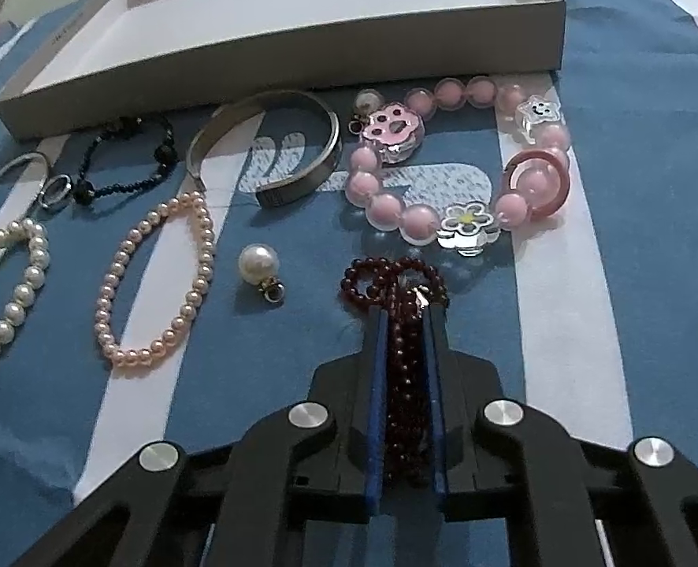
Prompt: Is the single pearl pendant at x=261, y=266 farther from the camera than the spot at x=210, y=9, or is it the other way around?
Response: spot at x=210, y=9

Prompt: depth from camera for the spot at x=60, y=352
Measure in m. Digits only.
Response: 0.161

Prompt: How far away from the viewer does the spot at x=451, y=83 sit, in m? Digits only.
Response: 0.182

